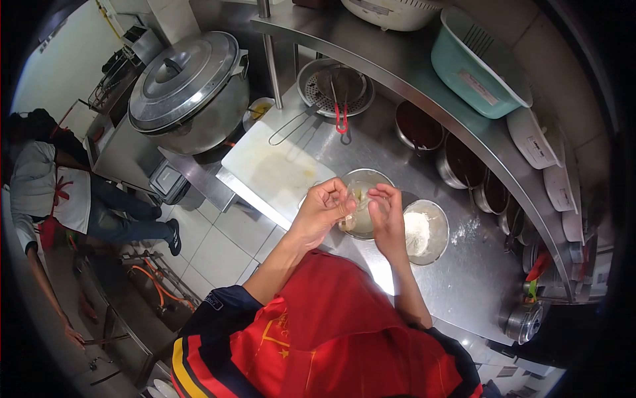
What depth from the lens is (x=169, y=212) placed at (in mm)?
1385

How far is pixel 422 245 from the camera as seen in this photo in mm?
544

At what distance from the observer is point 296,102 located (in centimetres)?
71.0

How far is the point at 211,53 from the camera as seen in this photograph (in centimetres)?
51.7

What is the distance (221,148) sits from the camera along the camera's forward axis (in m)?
0.829

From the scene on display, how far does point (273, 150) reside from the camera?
62.8 centimetres

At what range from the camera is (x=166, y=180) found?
973 mm

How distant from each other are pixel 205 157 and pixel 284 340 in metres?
0.857

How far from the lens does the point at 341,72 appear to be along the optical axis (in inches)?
25.77

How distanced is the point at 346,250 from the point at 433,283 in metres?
0.341

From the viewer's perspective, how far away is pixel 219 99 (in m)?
0.569

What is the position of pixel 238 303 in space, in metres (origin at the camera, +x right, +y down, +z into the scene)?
(-0.144, 0.224, 0.324)

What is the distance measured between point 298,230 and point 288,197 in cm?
29.0

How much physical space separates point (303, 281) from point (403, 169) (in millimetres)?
505

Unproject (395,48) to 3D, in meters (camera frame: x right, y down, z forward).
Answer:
(0.178, -0.302, 0.346)

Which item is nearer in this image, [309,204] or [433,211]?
[309,204]

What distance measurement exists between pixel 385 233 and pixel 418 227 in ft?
1.057

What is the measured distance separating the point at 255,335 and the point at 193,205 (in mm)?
1528

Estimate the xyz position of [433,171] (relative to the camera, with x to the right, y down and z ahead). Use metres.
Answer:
(0.424, -0.054, 0.633)
